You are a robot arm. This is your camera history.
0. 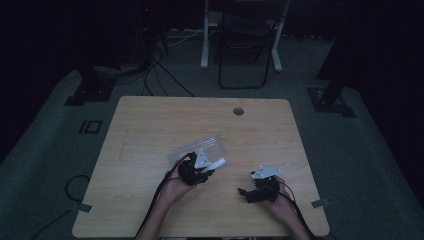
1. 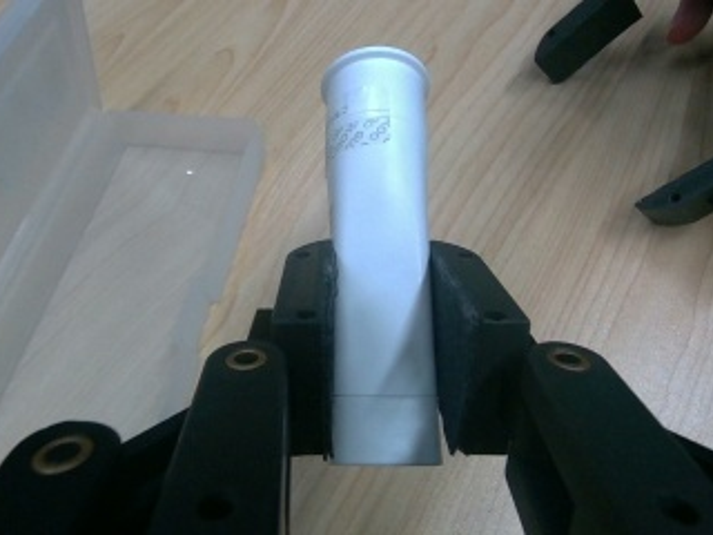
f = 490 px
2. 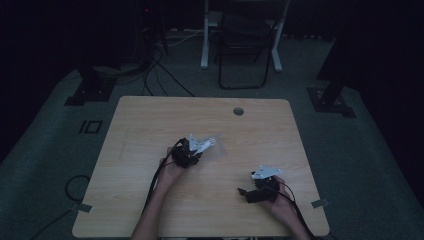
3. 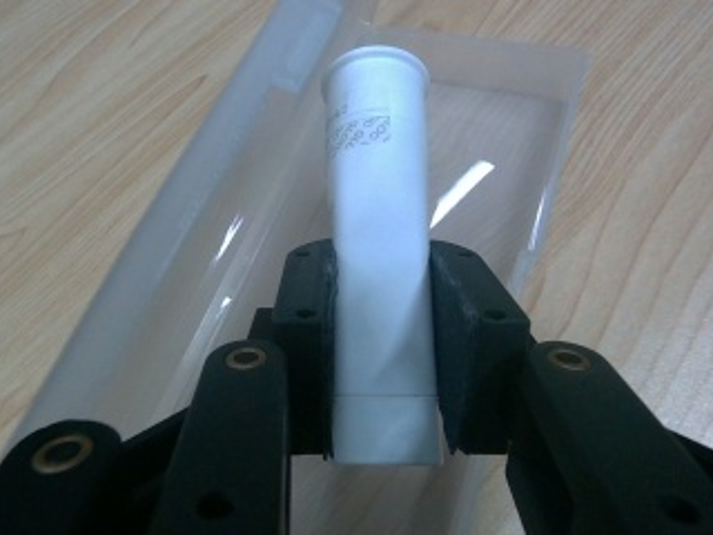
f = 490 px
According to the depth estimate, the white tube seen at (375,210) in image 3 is ninety-seven millimetres from the camera.
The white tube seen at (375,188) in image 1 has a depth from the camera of ninety-seven millimetres.
